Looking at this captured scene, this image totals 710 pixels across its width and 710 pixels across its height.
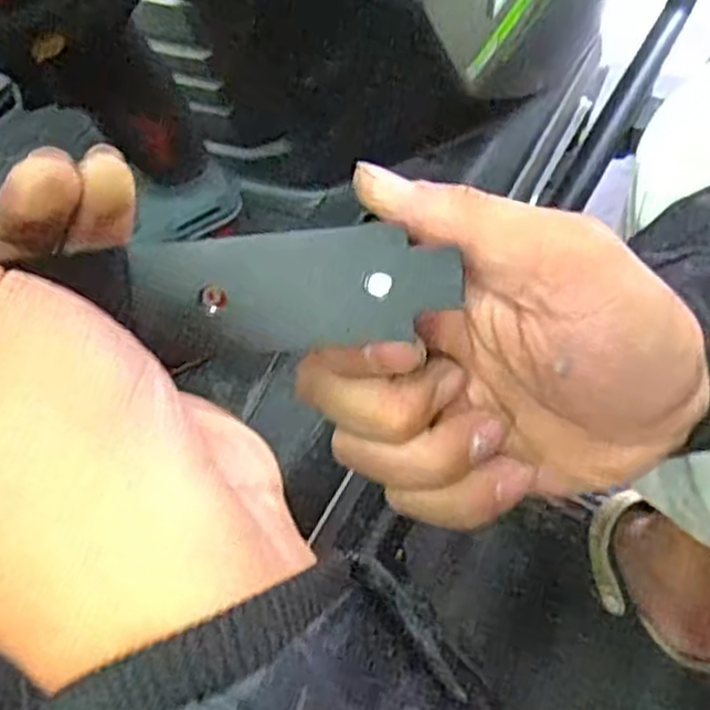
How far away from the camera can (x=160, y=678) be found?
12.3 cm

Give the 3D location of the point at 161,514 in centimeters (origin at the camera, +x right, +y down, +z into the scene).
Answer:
(-3.3, 2.7, 13.5)

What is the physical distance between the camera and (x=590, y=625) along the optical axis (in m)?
0.748

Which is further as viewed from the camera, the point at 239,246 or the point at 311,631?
the point at 239,246

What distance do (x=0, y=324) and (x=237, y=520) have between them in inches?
2.16

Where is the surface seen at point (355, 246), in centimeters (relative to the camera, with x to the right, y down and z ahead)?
(0.0, -2.7, 20.3)

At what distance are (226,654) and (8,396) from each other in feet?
0.184

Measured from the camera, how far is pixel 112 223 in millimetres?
202

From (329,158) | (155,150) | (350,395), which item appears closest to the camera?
(350,395)

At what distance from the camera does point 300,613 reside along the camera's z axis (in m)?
0.138

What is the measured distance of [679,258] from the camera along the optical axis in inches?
10.56

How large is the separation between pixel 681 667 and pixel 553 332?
24.27 inches

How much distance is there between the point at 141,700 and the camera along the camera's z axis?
0.400 feet

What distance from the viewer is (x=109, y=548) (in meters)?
0.132

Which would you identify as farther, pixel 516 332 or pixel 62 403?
pixel 516 332

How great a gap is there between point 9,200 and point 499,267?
0.127 m

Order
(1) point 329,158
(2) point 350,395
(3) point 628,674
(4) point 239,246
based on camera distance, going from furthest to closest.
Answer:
1. (3) point 628,674
2. (1) point 329,158
3. (2) point 350,395
4. (4) point 239,246

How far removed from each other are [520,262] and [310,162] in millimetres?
344

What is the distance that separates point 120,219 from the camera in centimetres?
20.2

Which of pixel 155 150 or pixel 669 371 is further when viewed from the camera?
pixel 155 150

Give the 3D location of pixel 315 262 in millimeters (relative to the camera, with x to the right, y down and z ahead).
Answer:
(-10, -24, 203)

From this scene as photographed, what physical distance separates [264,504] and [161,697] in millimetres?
48

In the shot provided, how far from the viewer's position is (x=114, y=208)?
0.198 meters
